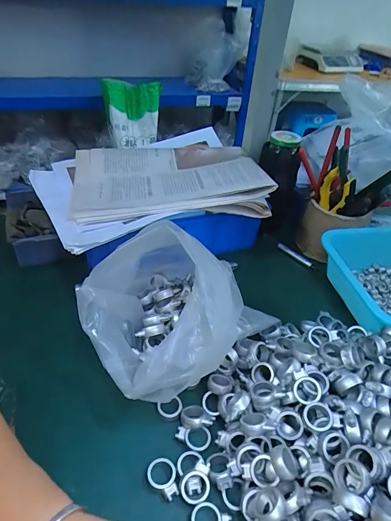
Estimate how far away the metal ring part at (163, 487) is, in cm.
32.0
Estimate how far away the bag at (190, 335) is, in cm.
38.4
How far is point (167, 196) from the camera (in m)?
0.523
